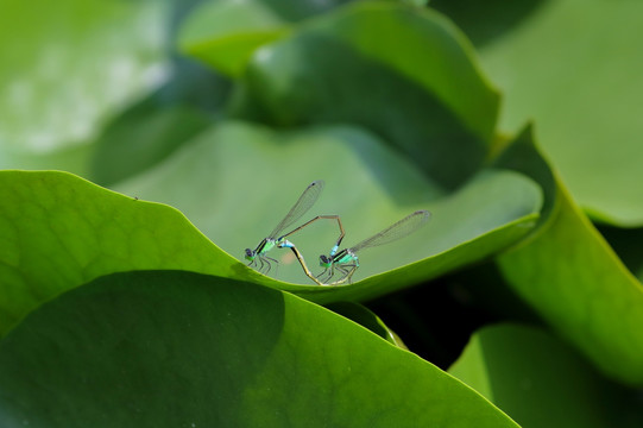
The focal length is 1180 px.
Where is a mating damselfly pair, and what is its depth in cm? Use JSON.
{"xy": [335, 256], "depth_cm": 22.3}
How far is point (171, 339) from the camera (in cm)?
19.0
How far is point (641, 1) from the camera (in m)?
0.276
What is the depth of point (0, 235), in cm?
19.6
